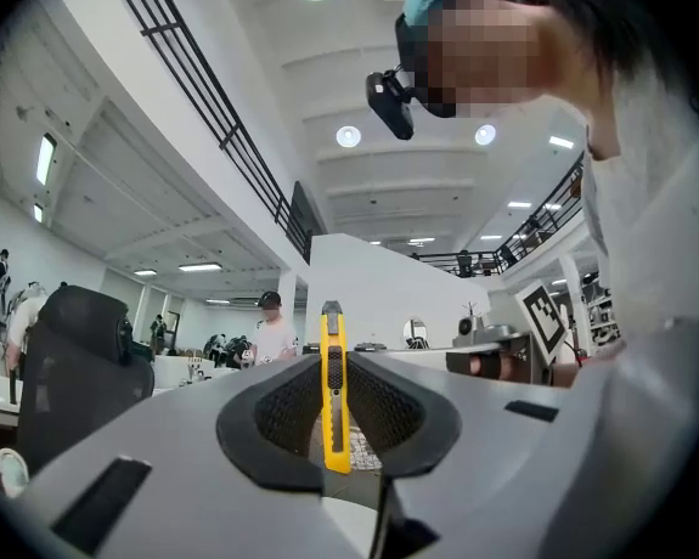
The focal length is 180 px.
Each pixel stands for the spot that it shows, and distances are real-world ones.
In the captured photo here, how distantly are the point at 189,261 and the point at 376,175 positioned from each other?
544.5 centimetres

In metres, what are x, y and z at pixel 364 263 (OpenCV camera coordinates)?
(0.322, -0.360, 3.995)

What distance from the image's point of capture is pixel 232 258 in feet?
10.52

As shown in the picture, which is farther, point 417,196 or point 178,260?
point 417,196

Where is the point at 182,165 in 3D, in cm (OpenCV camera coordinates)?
(-138.2, -94.5, 100.4)

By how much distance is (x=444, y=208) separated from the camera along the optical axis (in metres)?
6.17

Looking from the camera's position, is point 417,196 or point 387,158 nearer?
point 387,158

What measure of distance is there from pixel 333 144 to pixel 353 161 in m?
0.74

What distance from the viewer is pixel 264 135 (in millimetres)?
2540

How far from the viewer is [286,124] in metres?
3.16

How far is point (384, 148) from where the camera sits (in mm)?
4234

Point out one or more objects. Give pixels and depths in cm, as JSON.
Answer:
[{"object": "knife", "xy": [333, 389], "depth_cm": 9.9}]

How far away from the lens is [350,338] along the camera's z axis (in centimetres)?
332.4

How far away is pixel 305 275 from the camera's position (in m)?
3.90

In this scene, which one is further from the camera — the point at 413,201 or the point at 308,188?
the point at 413,201

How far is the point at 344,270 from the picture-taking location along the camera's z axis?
3.94 metres

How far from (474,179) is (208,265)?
25.071 ft

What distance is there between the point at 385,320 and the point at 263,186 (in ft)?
10.47
